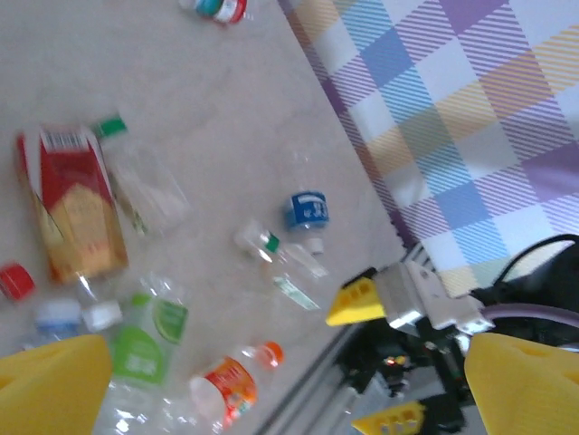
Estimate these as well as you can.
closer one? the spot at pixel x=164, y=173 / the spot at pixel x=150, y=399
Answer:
The spot at pixel x=150, y=399
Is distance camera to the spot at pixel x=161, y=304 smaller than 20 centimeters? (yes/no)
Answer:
No
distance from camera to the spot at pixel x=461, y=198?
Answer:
74.8 centimeters
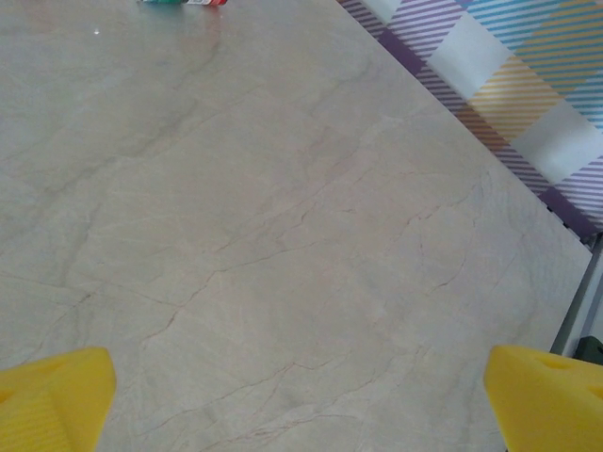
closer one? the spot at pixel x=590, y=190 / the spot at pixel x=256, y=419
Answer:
The spot at pixel x=256, y=419
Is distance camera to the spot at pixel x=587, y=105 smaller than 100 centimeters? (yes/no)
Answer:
Yes
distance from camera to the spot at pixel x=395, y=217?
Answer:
36.6 centimeters
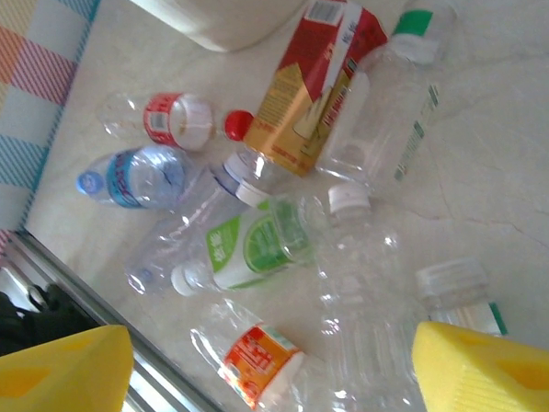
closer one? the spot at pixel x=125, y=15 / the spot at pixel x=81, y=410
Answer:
The spot at pixel x=81, y=410
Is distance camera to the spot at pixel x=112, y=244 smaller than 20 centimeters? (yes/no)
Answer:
No
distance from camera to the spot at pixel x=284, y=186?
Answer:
33.7 centimeters
